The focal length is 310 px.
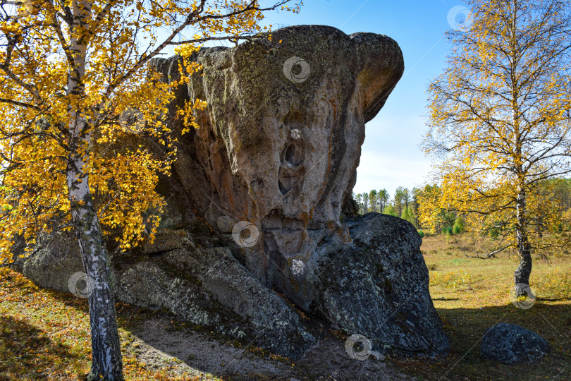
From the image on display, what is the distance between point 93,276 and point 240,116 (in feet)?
25.0

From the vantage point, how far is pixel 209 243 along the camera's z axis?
13.0 m

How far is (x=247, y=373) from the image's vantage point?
28.2ft

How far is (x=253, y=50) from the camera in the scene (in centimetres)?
1193

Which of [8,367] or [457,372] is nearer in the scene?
[8,367]

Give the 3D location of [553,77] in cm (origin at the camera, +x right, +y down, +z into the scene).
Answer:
(1280, -540, 1488)

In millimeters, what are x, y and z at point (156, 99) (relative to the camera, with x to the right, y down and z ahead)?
(-3951, -2782, 9578)

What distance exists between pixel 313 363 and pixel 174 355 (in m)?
4.16

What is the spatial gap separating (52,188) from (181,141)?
7.22 m

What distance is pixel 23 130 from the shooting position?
709 cm

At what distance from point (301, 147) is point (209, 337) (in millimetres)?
8240

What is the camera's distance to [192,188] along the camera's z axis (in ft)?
49.7

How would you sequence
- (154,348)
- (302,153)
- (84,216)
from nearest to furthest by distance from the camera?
(84,216) → (154,348) → (302,153)

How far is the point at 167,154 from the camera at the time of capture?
14977mm

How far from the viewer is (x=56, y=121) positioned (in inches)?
258

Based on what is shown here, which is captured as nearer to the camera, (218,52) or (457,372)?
(457,372)

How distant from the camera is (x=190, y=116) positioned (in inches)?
411

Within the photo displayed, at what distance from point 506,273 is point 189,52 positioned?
91.6 ft

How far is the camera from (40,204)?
9.30 m

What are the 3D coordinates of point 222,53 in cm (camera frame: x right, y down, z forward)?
(-256, -557, 1266)

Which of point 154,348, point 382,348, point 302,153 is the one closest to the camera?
point 154,348

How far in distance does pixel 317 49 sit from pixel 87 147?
9.57 m

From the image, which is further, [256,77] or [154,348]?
[256,77]
